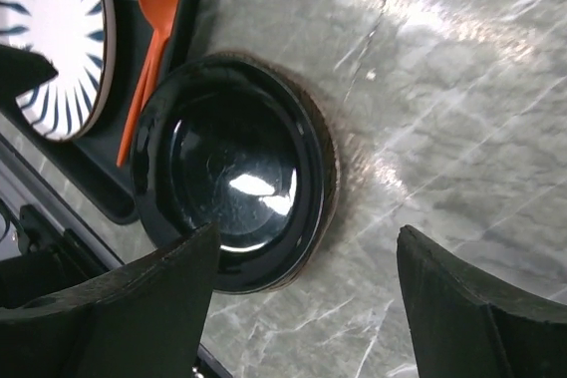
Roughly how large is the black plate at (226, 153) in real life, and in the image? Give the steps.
True span ~ 14.6 cm
Edge pixels: (219, 55), (236, 292)
Span in the image = sqrt((236 - 219)**2 + (292 - 55)**2) = 238 px
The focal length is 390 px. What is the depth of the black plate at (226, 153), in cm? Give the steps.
Distance from the camera = focal length * true span / span in the image = 390 * 14.6 / 238 = 23.9 cm
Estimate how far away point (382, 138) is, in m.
0.21
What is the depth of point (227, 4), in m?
0.26
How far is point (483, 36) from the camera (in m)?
0.18
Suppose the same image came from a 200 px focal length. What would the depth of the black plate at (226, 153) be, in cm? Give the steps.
Distance from the camera = focal length * true span / span in the image = 200 * 14.6 / 238 = 12.3 cm
